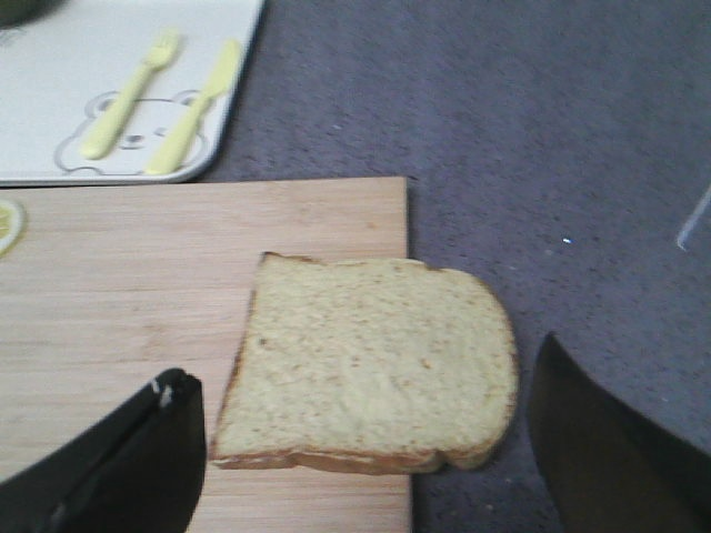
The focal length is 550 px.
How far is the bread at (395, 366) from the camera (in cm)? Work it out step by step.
Real span ~ 14.0 cm
Opposite edges: (236, 360), (517, 372)
Apparent span = sqrt((517 - 236)**2 + (372 - 360)**2) = 281 px
Depth = focal length * real span / apparent span = 550 * 14.0 / 281 = 27.4 cm
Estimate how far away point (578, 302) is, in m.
0.322
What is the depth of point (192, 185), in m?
0.375
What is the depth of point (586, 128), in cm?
40.5
